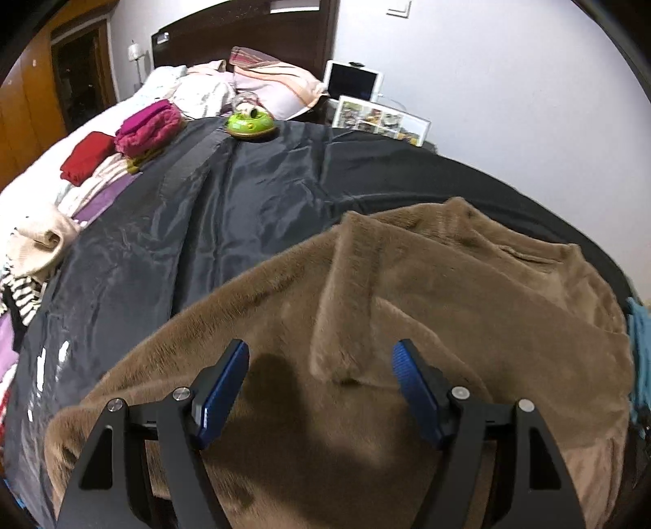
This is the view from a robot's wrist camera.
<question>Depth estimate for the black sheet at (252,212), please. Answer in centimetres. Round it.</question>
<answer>Roughly 22 centimetres.</answer>
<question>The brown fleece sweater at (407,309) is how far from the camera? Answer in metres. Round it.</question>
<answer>Depth: 0.15 metres.</answer>
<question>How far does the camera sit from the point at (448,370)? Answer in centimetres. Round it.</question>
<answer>The camera is 12 centimetres from the point at (448,370).</answer>
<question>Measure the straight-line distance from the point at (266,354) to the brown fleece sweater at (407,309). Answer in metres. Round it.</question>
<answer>I'd say 0.09 metres.</answer>
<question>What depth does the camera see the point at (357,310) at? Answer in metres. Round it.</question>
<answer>Its depth is about 0.14 metres.</answer>
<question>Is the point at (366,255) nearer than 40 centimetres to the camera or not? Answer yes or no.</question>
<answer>yes</answer>
